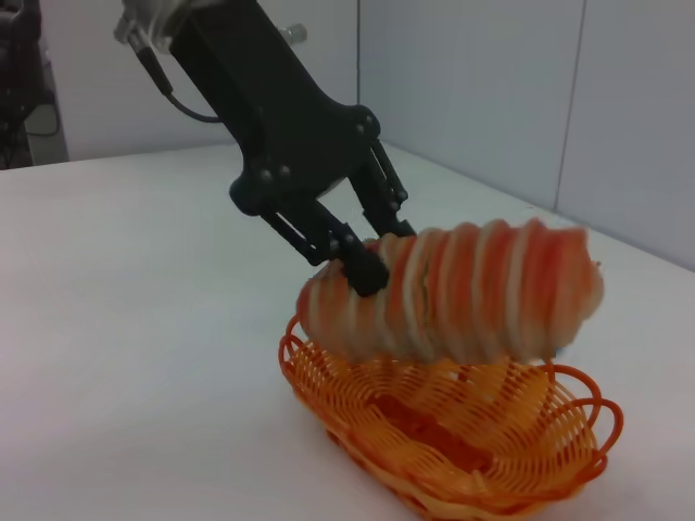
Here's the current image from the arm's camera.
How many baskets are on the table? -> One basket
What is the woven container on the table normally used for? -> It is normally used for holding or carrying things such as food.
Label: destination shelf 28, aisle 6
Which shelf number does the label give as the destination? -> The label gives shelf 28.
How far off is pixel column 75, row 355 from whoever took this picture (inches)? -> about 16.1 inches
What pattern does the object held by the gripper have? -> It has alternating reddish and pale bands.
